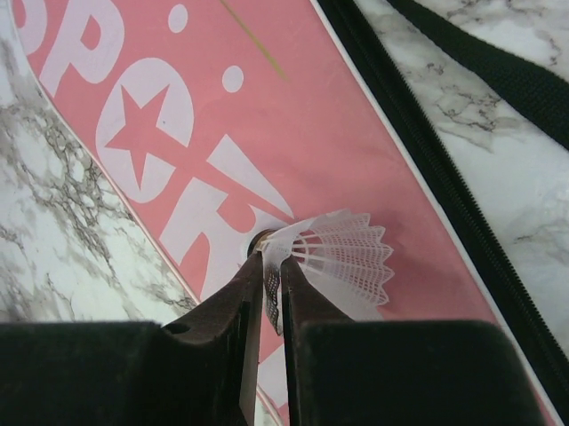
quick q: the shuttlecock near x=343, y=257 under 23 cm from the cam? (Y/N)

Y

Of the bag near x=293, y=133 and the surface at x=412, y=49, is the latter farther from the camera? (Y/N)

N

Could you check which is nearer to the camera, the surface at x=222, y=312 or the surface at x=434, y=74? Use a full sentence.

In the depth comparison of the surface at x=222, y=312 and the surface at x=434, y=74, the closer one is the surface at x=222, y=312.

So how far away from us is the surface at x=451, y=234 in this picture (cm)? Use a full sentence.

Judging by eye, the surface at x=451, y=234 is 15.1 cm from the camera.

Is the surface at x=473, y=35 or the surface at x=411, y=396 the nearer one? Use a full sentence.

The surface at x=473, y=35 and the surface at x=411, y=396 differ in depth, and the closer of them is the surface at x=411, y=396.

